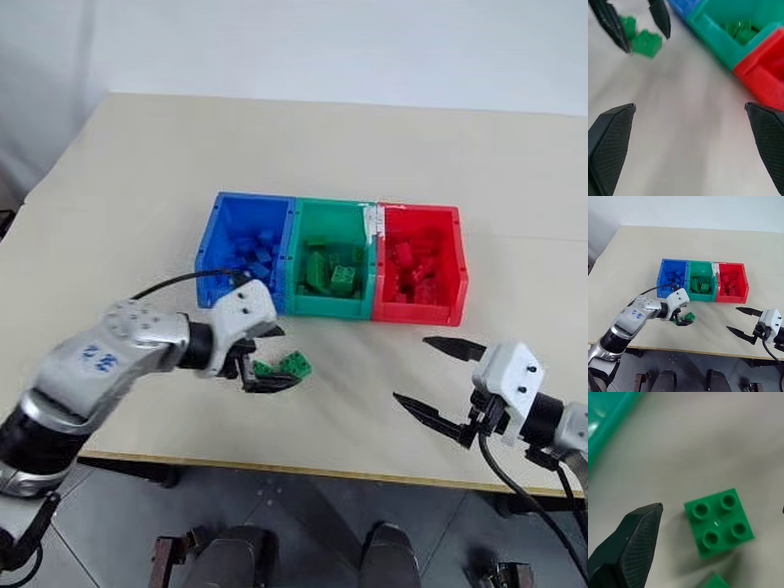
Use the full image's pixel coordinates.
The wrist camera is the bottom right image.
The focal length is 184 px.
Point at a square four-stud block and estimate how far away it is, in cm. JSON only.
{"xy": [719, 523], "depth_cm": 10.4}
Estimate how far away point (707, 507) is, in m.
0.104
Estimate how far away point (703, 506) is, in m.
0.106
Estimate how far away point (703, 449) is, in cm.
12.4
